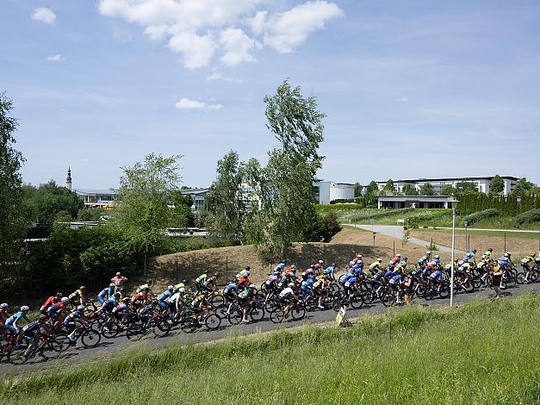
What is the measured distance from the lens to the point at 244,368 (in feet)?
26.1

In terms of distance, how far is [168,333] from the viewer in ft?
44.4

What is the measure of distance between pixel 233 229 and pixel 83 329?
84.8ft

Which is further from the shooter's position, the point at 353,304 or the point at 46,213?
the point at 46,213

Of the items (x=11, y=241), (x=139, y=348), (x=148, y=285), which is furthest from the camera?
(x=11, y=241)

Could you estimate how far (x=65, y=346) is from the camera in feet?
41.7

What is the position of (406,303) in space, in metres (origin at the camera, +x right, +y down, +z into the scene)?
(5.00, 3.72, 16.04)

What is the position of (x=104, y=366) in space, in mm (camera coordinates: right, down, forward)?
(-3429, 3404, 9124)

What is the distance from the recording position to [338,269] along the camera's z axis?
85.5 ft

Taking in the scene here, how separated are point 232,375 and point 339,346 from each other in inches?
108

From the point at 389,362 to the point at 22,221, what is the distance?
21.7 meters

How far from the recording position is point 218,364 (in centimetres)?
938

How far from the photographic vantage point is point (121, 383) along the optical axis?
8.08m

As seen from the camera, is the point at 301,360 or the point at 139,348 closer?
the point at 301,360

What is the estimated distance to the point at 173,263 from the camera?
26.9m

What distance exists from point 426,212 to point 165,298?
56.1 metres

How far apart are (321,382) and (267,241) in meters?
19.6

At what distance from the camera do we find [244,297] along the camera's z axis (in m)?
14.4

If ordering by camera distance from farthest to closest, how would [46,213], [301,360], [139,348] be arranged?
[46,213] → [139,348] → [301,360]

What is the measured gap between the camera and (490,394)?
17.7 ft

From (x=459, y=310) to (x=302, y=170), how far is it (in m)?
13.6

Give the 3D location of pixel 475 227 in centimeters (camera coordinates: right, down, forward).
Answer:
(2271, 271, 4807)

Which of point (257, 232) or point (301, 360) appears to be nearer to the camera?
point (301, 360)
